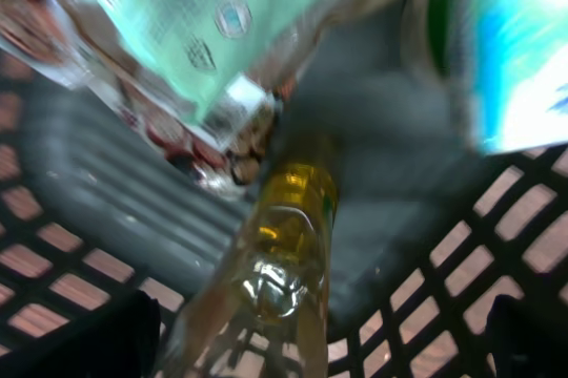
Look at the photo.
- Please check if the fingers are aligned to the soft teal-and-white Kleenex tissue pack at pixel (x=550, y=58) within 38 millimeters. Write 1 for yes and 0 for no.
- 0
